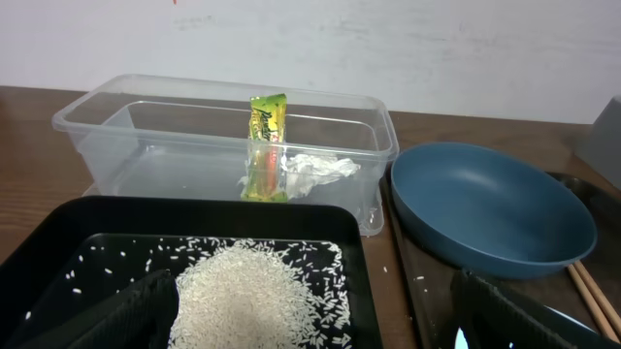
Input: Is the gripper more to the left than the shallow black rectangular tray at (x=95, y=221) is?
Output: no
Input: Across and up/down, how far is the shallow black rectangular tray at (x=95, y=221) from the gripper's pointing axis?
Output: 0.207 metres left; 0.099 metres down
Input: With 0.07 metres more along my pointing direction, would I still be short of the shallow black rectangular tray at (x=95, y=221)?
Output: yes
